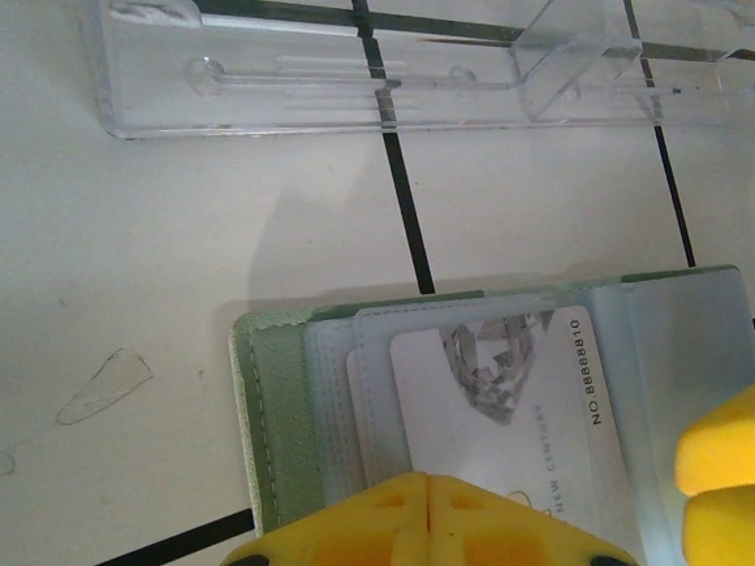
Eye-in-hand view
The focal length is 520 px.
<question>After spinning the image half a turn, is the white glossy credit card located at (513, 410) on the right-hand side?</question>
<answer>No</answer>
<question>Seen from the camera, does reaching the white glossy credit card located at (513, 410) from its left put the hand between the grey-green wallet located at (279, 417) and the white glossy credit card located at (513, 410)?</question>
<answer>Yes</answer>
